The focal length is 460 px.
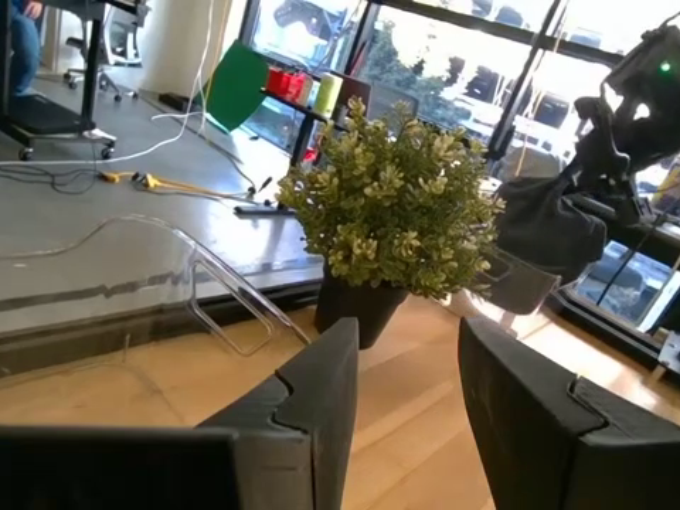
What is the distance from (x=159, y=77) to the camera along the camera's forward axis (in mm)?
4452

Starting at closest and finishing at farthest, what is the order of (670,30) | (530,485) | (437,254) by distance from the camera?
(530,485), (437,254), (670,30)

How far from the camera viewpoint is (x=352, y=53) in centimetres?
364.0

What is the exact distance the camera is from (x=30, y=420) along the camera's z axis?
255 millimetres

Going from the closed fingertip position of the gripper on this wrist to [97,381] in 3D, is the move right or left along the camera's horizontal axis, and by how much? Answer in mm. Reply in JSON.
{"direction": "left", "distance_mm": 169}

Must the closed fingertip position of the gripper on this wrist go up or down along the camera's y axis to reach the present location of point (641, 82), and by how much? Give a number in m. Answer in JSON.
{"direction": "up", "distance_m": 0.208}

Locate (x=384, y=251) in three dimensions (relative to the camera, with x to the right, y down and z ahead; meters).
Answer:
(0.034, -0.003, 0.344)

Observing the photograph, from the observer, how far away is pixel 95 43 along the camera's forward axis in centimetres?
277.6

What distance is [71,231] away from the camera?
203.9 cm

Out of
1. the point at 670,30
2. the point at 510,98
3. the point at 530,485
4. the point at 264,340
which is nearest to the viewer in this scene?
the point at 530,485

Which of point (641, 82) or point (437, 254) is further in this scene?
point (641, 82)

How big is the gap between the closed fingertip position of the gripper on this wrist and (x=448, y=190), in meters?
0.264

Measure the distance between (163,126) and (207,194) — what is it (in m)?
1.415

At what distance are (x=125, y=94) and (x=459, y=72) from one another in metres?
3.017

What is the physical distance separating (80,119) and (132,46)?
1821mm

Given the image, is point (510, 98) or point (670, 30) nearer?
point (670, 30)

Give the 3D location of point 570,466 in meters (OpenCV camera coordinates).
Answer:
(0.030, 0.028, 0.058)

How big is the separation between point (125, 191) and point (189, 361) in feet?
8.268

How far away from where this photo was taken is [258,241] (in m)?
2.561

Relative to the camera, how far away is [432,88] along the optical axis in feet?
11.231

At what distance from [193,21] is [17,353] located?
480.8 cm

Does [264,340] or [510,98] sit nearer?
[264,340]

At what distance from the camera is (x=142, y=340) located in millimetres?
343

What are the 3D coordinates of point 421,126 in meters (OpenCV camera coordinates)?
(0.067, -0.106, 0.377)

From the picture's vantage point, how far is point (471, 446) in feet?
1.189

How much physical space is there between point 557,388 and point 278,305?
40.0 cm

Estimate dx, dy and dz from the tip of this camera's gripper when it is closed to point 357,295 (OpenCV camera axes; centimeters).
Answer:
(0.2, 1.5, 29.4)
